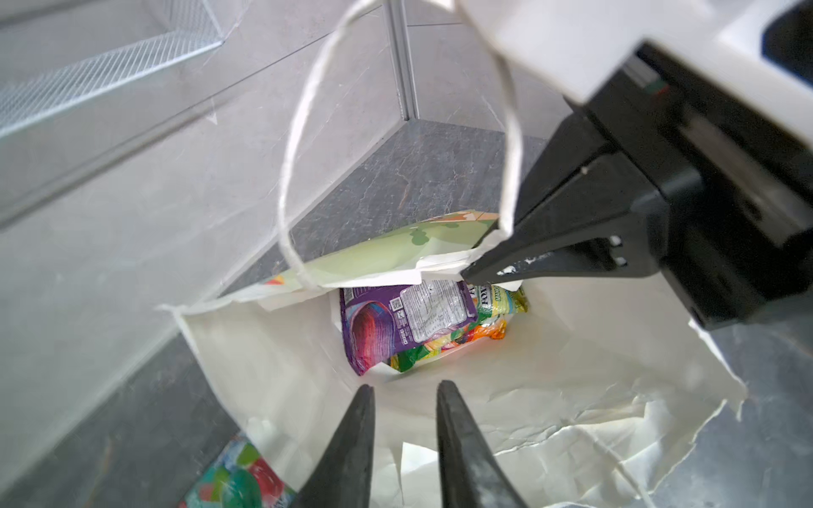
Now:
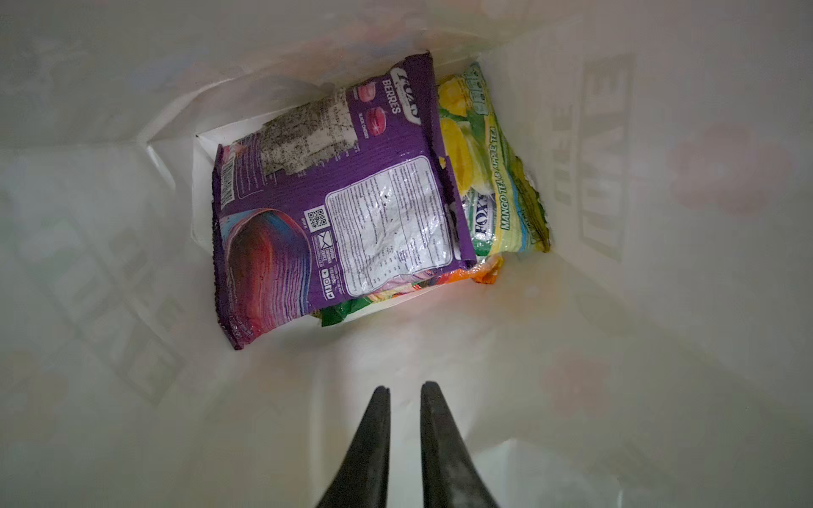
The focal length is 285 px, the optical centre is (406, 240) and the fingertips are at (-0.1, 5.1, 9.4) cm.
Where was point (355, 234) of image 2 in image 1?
[416, 310]
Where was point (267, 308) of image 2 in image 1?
[373, 351]
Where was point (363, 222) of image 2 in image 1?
[419, 303]
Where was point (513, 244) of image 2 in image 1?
[504, 308]
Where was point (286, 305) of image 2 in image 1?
[382, 349]
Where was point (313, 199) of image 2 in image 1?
[394, 294]
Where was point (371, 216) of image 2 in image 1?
[424, 300]
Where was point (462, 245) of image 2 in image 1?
[470, 308]
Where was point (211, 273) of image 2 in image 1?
[341, 338]
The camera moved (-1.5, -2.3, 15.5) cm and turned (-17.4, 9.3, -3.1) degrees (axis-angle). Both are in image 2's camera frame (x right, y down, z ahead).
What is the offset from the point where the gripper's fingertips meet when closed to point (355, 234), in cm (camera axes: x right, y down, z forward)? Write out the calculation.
Match in image 1: (416, 310)
Lens distortion: small, but non-square pixels can throw off triangulation
Depth: about 16.6 cm
Right of the camera = (x - centre x) * depth / focal length = (355 - 406) * 16.6 / 285 = -3.0 cm
Down from the camera = (y - centre y) * depth / focal length = (234 - 240) * 16.6 / 285 = -0.3 cm
Offset = (right, down, depth) - fingertips = (-3.0, -0.3, 16.6) - (-0.1, 5.1, 9.4) = (-2.9, -5.4, 7.2) cm
Between the fingers? no
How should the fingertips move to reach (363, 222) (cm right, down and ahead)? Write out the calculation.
Match in image 1: (419, 303)
Lens distortion: small
With the camera's turn undone = (419, 303) rotated by (17.4, -9.3, 3.1) degrees = (371, 215)
Disparity in x = 371 - 363 = 8 px, too small to triangulate
Depth: about 16.5 cm
Right of the camera = (x - centre x) * depth / focal length = (363 - 406) * 16.5 / 285 = -2.5 cm
Down from the camera = (y - centre y) * depth / focal length = (222 - 240) * 16.5 / 285 = -1.0 cm
Offset = (right, down, depth) - fingertips = (-2.5, -1.0, 16.5) - (-0.1, 5.1, 9.4) = (-2.4, -6.1, 7.1) cm
Between the fingers? no
